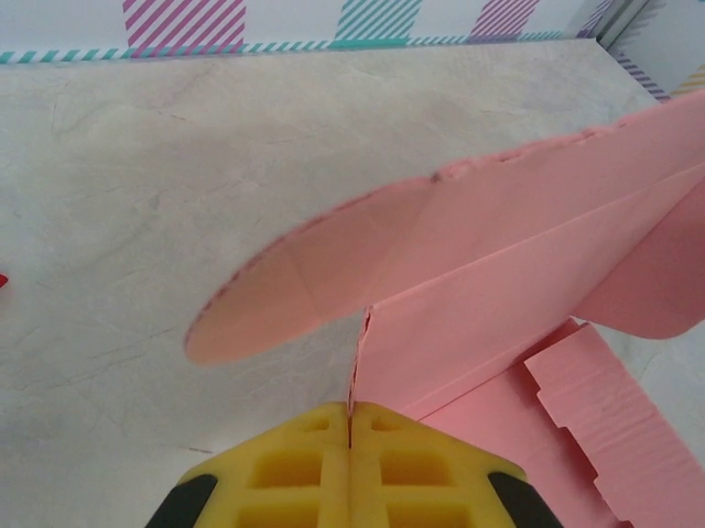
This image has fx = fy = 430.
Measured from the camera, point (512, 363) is 24.5cm away.
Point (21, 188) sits 22.4cm from the camera.
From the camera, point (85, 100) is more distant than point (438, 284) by 17.4cm.
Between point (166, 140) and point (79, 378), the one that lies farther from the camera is point (166, 140).
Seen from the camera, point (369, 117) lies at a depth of 33.6cm.
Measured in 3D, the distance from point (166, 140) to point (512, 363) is 24.7cm.
